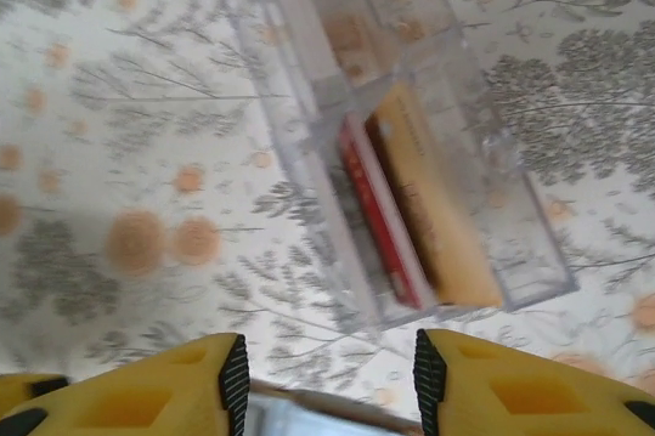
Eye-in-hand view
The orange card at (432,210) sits 9.7 cm from the gripper's fingertips.
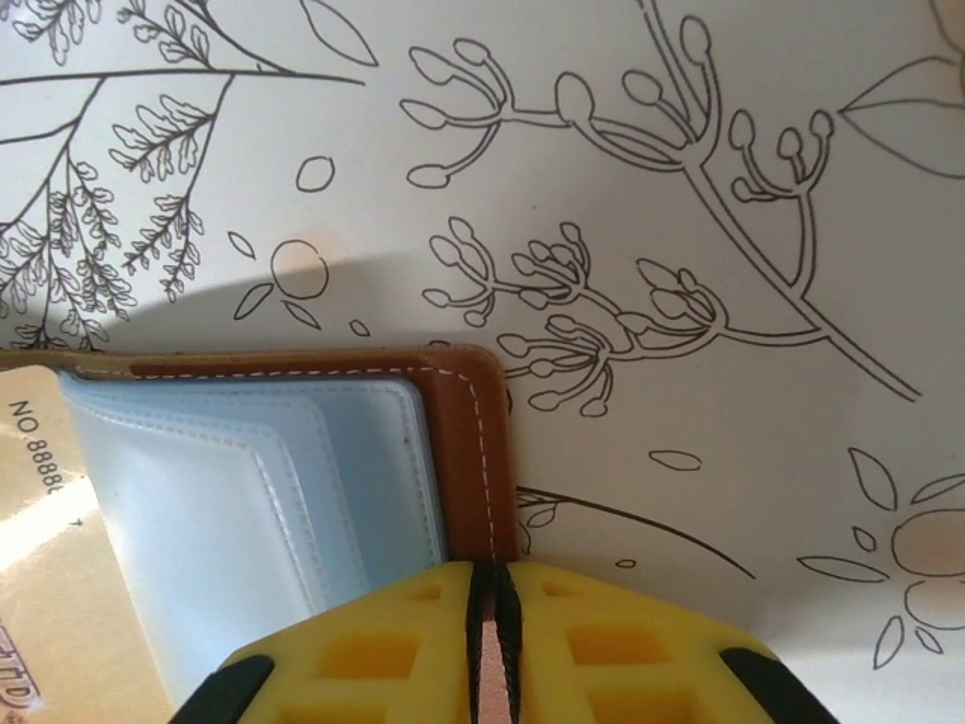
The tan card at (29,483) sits 8.2 cm from the gripper's fingertips.
